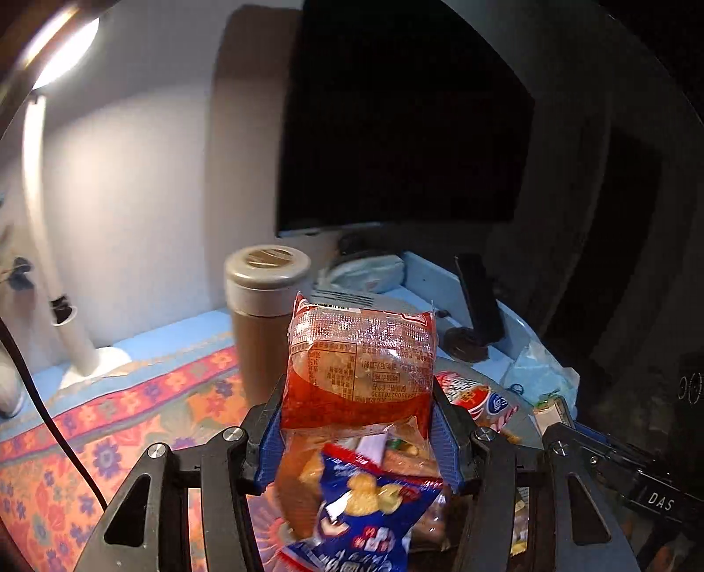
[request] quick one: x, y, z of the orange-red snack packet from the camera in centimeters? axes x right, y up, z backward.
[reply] 0.3, -1.9, -9.3
